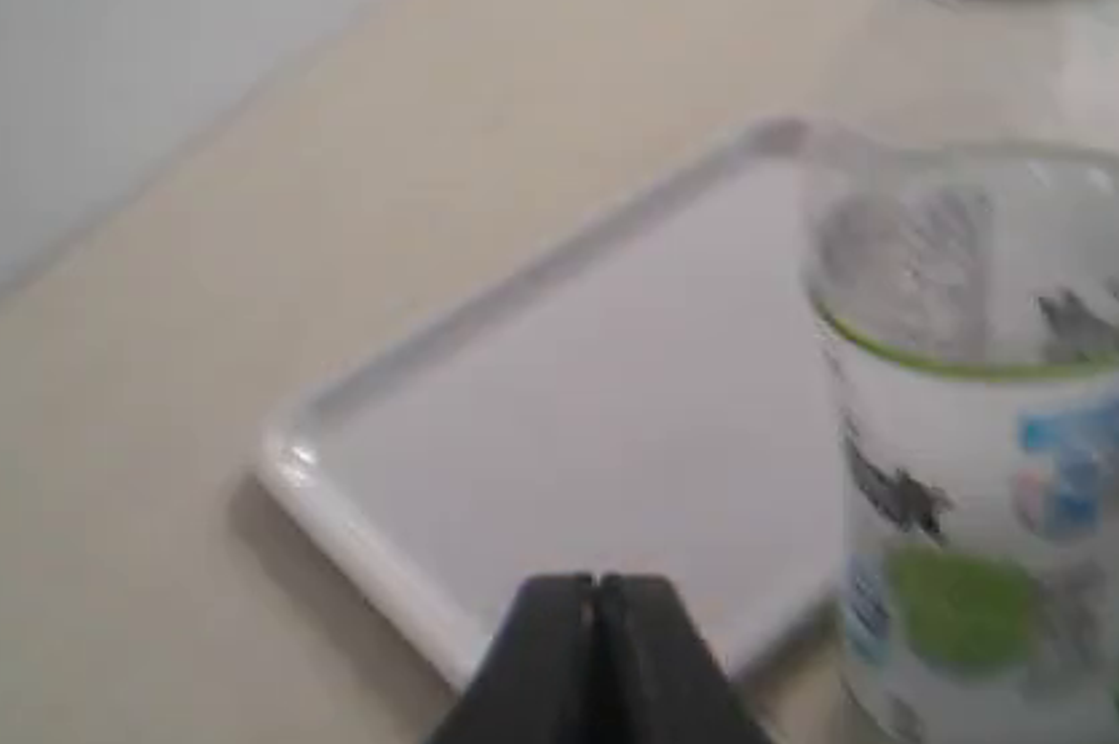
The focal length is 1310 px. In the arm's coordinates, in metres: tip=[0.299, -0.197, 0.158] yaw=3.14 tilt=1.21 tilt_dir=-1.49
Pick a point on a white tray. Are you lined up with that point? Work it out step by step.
White tray: at (619, 410)
Going straight down, the gripper lands: below the image
Error right in the image ~ -0.034 m
Error up in the image ~ 0.225 m
Image right, in the arm's axes = (cos(yaw), sin(yaw)) = (cos(3.14), sin(3.14)) = (-1.000, 0.002)
Image up, in the arm's axes = (-sin(yaw), cos(yaw)) = (-0.002, -1.000)
Move = error right * image right + error up * image up = -0.034 * (-1.000, 0.002) + 0.225 * (-0.002, -1.000) = (0.034, -0.225) m
Target = tip + move = (0.299, -0.197) + (0.034, -0.225) = (0.333, -0.422) m
Distance to move = sqrt(0.034**2 + (-0.225)**2) = 0.228 m
Lined up (within 0.02 m)? 0.228 >= 0.02, so no
